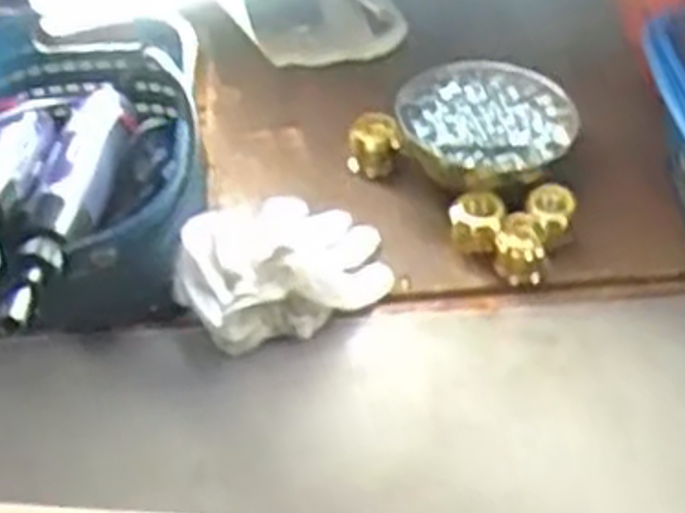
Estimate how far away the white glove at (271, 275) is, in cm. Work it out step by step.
Opposite edges: (173, 278), (396, 278)
Real size ≈ 12.6 cm
Apparent size = 396 − 173 = 223 px
Focal length ≈ 1240 px
Distance from the camera = focal length × real size ÷ apparent size = 1240 × 12.6 ÷ 223 = 70.1 cm
